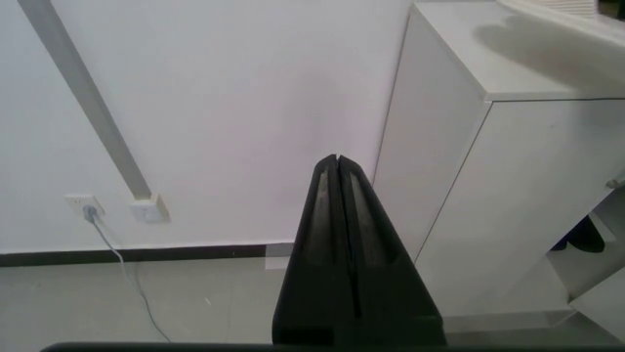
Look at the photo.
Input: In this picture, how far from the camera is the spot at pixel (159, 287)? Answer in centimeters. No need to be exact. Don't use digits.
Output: Seventy-eight centimetres.
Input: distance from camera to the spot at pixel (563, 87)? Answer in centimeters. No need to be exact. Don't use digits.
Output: Twenty-eight centimetres.
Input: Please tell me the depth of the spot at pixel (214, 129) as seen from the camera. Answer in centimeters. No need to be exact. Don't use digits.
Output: Fifty-seven centimetres.
